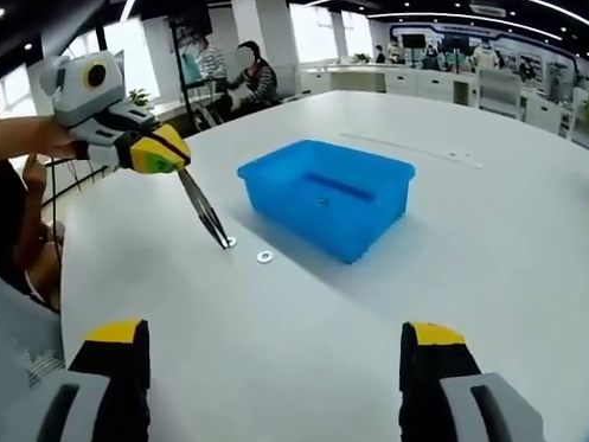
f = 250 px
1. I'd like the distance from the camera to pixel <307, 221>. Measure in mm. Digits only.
227
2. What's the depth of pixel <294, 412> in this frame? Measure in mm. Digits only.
116
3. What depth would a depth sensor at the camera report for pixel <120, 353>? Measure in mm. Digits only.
70
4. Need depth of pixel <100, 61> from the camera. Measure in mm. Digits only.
144
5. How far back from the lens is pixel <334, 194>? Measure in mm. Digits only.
304
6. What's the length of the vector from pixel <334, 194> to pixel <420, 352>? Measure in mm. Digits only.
238
